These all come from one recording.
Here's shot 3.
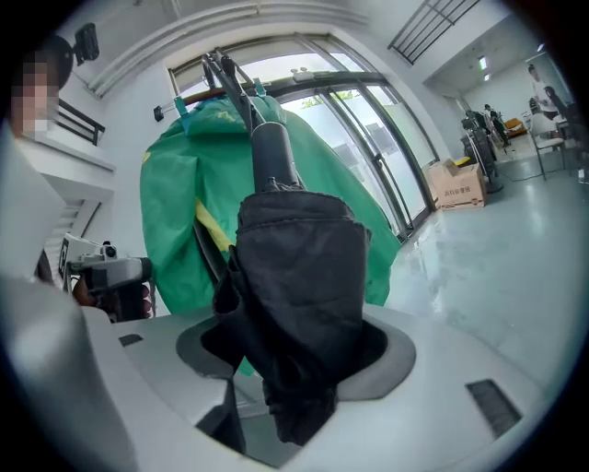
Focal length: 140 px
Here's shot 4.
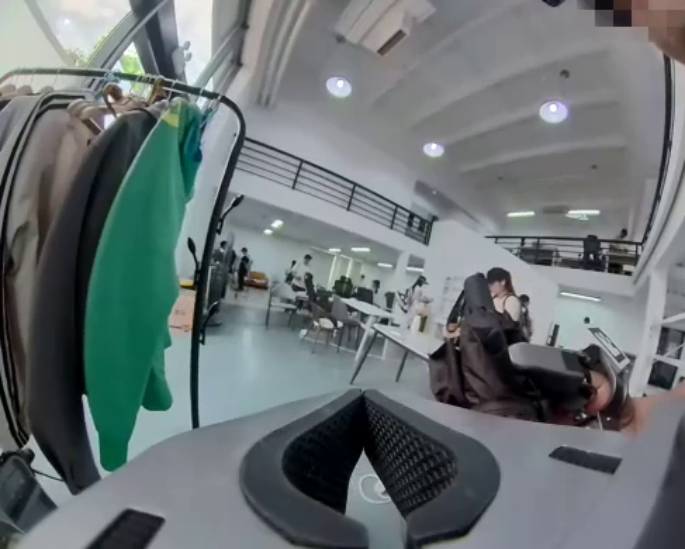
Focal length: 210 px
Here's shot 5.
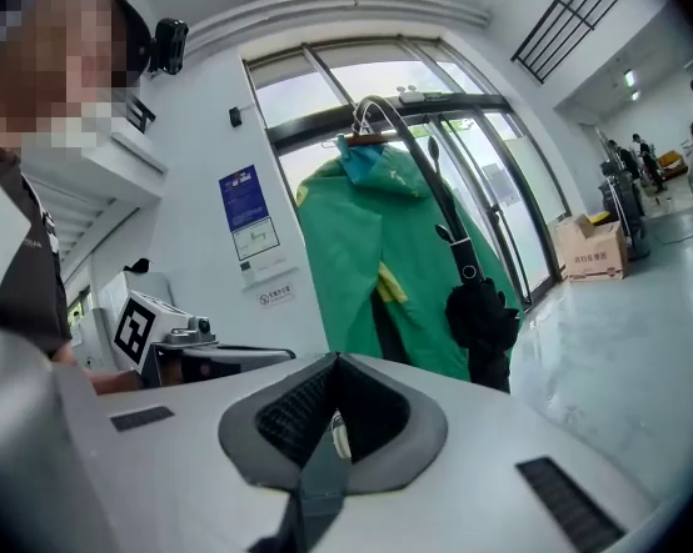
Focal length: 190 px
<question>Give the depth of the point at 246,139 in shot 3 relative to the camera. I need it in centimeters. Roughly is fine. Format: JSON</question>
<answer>{"value_cm": 27}</answer>
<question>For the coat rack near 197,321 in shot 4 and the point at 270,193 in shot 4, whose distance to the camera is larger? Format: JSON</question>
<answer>{"value": "point at 270,193 in shot 4"}</answer>
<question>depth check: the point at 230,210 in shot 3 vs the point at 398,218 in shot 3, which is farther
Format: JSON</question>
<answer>{"value": "point at 398,218 in shot 3"}</answer>
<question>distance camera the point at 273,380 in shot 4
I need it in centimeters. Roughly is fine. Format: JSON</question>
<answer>{"value_cm": 203}</answer>
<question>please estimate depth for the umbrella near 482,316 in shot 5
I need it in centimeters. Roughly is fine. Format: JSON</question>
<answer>{"value_cm": 27}</answer>
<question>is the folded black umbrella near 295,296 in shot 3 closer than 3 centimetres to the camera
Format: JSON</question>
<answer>{"value": false}</answer>
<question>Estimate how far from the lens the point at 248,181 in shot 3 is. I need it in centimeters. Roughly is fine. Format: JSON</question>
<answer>{"value_cm": 26}</answer>
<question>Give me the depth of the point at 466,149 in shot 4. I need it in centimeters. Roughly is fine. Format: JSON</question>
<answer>{"value_cm": 530}</answer>
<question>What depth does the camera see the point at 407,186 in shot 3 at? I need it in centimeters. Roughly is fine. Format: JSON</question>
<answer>{"value_cm": 170}</answer>
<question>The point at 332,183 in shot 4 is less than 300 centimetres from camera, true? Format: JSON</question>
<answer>{"value": false}</answer>
